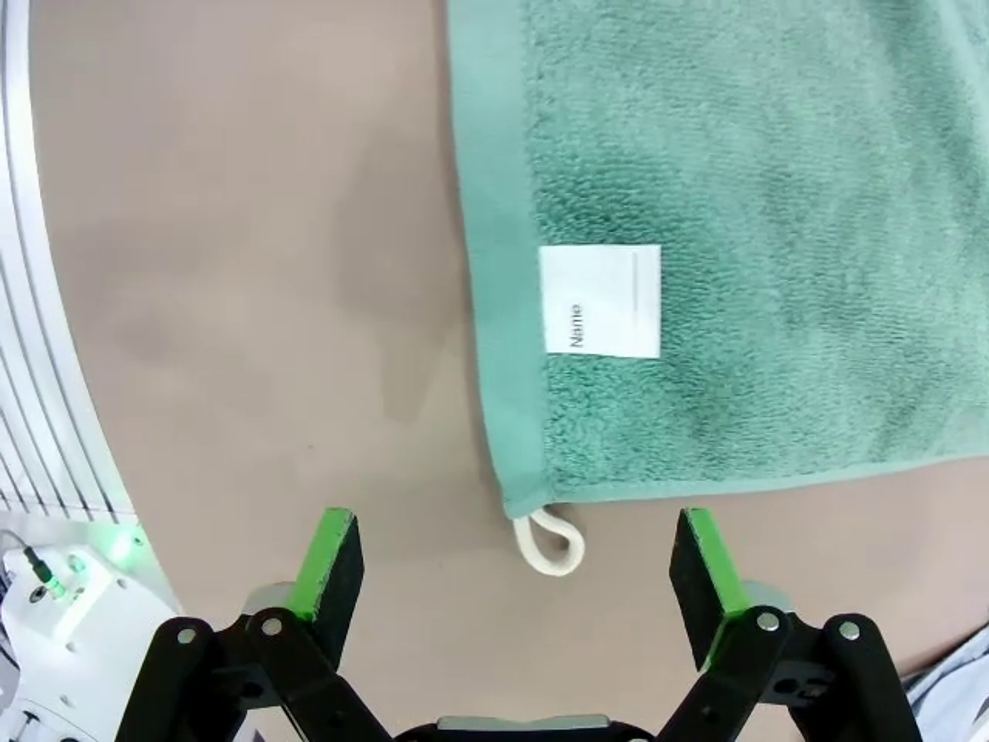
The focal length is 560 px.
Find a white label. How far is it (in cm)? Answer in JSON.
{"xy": [598, 302], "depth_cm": 15.0}
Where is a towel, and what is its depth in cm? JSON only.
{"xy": [742, 234], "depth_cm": 14.2}
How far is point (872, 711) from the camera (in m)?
0.068
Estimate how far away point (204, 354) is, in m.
0.156
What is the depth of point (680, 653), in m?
0.224
